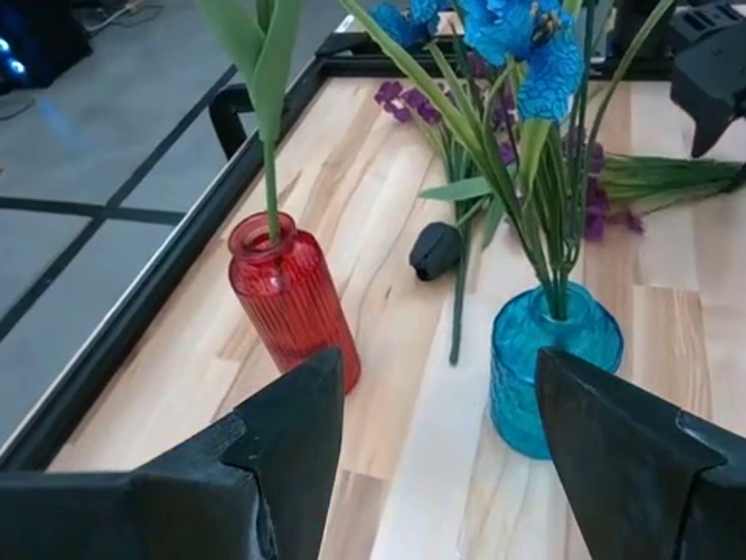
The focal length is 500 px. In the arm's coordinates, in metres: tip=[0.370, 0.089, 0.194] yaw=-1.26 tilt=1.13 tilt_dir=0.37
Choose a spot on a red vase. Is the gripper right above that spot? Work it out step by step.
Red vase: at (280, 273)
Spot straight below the gripper: below the image
Gap right in the image ≈ -0.079 m
Gap up in the image ≈ 0.122 m
Image right, in the arm's axes = (cos(yaw), sin(yaw)) = (cos(-1.26), sin(-1.26)) = (0.306, -0.952)
Image up, in the arm's axes = (-sin(yaw), cos(yaw)) = (0.952, 0.306)
Move = gap right × image right + gap up × image up = -0.079 × (0.306, -0.952) + 0.122 × (0.952, 0.306) = (0.092, 0.113) m
New position = tip + move = (0.370, 0.089) + (0.092, 0.113) = (0.462, 0.202) m
Distance to move = √(0.092² + 0.113²) = 0.146 m
Lined up (within 0.02 m)? 0.146 ≥ 0.02, so no
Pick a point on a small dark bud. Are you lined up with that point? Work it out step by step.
Small dark bud: at (435, 255)
Spot straight below the gripper: below the image
Gap right in the image ≈ 0.000 m
Gap up in the image ≈ 0.219 m
Image right, in the arm's axes = (cos(yaw), sin(yaw)) = (cos(-1.26), sin(-1.26)) = (0.306, -0.952)
Image up, in the arm's axes = (-sin(yaw), cos(yaw)) = (0.952, 0.306)
Move = gap right × image right + gap up × image up = 0.000 × (0.306, -0.952) + 0.219 × (0.952, 0.306) = (0.208, 0.067) m
New position = tip + move = (0.370, 0.089) + (0.208, 0.067) = (0.578, 0.156) m
Distance to move = √(0.208² + 0.067²) = 0.219 m
Lined up (within 0.02 m)? 0.219 ≥ 0.02, so no
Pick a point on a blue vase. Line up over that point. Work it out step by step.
Blue vase: at (586, 335)
Spot straight below the gripper: below the image
Gap right in the image ≈ 0.068 m
Gap up in the image ≈ 0.085 m
Image right, in the arm's axes = (cos(yaw), sin(yaw)) = (cos(-1.26), sin(-1.26)) = (0.306, -0.952)
Image up, in the arm's axes = (-sin(yaw), cos(yaw)) = (0.952, 0.306)
Move = gap right × image right + gap up × image up = 0.068 × (0.306, -0.952) + 0.085 × (0.952, 0.306) = (0.102, -0.039) m
New position = tip + move = (0.370, 0.089) + (0.102, -0.039) = (0.472, 0.050) m
Distance to move = √(0.102² + (-0.039)²) = 0.109 m
Already lined up (within 0.02 m)? 0.109 ≥ 0.02, so no
